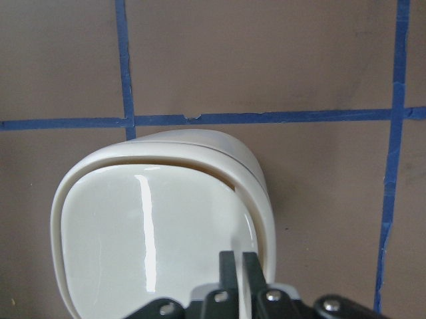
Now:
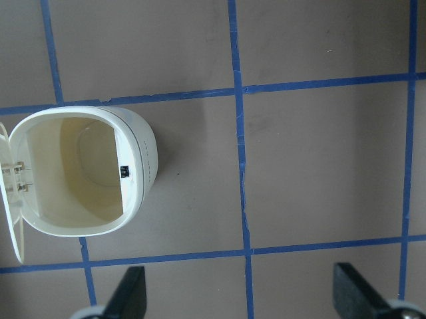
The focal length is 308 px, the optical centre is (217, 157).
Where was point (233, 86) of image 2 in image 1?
[390, 106]
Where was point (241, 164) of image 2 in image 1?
[385, 224]
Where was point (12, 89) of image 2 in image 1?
[68, 94]
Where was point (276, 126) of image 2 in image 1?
out of view
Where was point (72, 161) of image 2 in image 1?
hidden
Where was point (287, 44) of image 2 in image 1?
out of view
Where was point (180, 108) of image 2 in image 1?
[301, 135]
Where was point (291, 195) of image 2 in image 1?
out of view
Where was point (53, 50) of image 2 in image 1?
[126, 42]
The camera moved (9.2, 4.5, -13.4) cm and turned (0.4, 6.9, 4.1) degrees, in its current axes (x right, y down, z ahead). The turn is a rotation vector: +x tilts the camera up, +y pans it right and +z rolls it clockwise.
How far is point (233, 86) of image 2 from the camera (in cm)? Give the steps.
Match in image 1: (390, 106)
Lens distortion: small
Corrected for the turn = (390, 106) rotated by (-0.4, -6.9, -4.1) degrees = (340, 101)
Shift in x = 340 - 233 = 107 px
Pixels from centre = 340 - 217 = 123 px
Depth = (focal length × move right - pixels from centre × move ahead) / shift = (308 × 9.2 - 123 × (-13.4)) / 107 = (2833.6 - (-1648.2)) / 107 = 4481.8 / 107 = 41.9 cm
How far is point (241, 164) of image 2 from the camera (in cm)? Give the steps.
Match in image 1: (385, 224)
Lens distortion: small
Corrected for the turn = (385, 224) rotated by (-0.4, -6.9, -4.1) degrees = (344, 212)
Shift in x = 344 - 241 = 103 px
Pixels from centre = 344 - 217 = 127 px
Depth = (focal length × move right - pixels from centre × move ahead) / shift = (308 × 9.2 - 127 × (-13.4)) / 103 = (2833.6 - (-1701.8)) / 103 = 4535.4 / 103 = 44.0 cm
